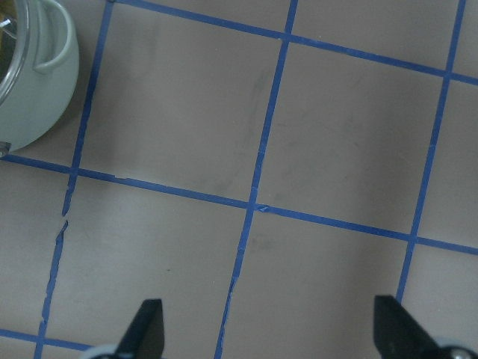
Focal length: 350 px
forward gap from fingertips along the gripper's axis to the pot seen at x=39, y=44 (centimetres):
19.7
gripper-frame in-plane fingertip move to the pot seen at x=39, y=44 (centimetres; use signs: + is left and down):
(+21.3, -17.3)
